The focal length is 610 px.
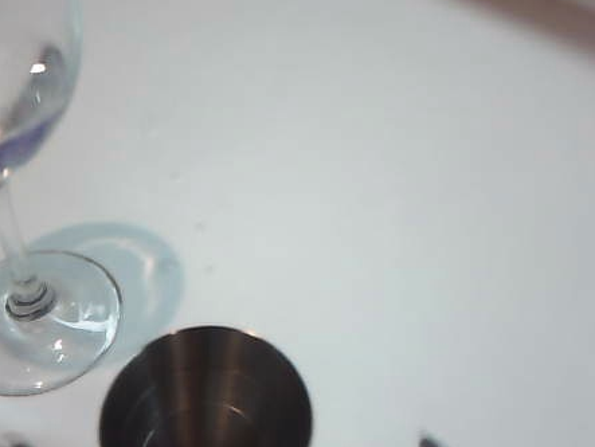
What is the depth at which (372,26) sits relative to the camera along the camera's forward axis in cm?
47.7

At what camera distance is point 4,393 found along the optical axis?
0.816 feet

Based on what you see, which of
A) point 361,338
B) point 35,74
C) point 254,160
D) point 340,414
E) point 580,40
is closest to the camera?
point 35,74

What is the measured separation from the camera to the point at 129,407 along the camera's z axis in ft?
0.431

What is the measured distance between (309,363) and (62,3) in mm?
335

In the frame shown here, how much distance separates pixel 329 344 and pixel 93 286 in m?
0.114

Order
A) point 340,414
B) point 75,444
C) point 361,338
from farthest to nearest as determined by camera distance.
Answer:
point 361,338, point 340,414, point 75,444

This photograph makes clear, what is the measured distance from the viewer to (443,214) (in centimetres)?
34.9

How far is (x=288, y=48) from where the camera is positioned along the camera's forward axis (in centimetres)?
44.3

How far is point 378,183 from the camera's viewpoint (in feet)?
1.181

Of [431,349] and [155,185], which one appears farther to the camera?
[155,185]

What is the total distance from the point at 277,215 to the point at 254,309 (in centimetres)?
6.3

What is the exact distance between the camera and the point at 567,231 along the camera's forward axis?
0.351 meters

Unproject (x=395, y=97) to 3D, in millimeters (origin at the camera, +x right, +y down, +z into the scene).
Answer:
(67, -87, 418)

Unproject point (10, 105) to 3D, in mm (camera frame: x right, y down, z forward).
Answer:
(-85, -35, 179)

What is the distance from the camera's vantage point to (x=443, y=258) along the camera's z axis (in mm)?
327

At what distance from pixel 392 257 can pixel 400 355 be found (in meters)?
0.058

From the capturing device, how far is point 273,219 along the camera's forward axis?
0.331m

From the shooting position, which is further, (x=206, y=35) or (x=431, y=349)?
(x=206, y=35)

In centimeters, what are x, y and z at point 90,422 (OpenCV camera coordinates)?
(-8.3, 8.0, 24.7)

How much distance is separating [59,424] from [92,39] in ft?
0.915

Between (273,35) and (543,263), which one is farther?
(273,35)

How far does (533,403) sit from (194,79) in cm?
27.9
